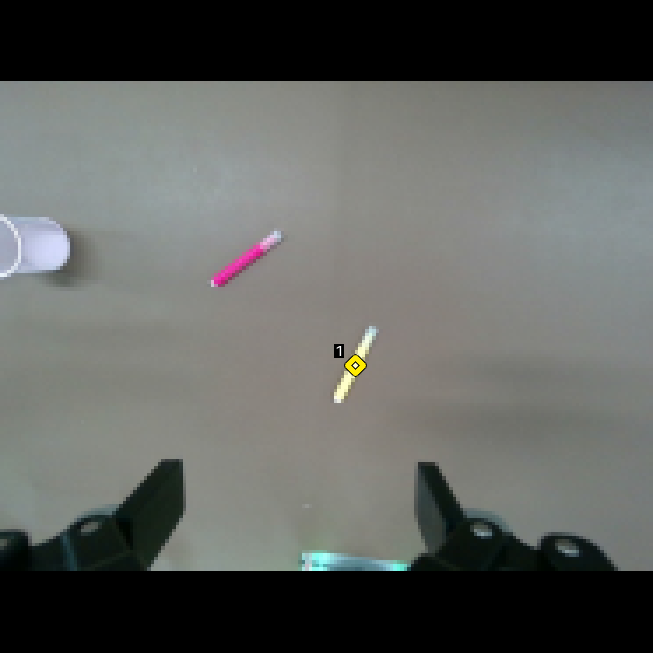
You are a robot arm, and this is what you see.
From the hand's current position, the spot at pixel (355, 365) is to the right.
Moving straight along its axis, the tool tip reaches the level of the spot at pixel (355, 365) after 44.2 cm.
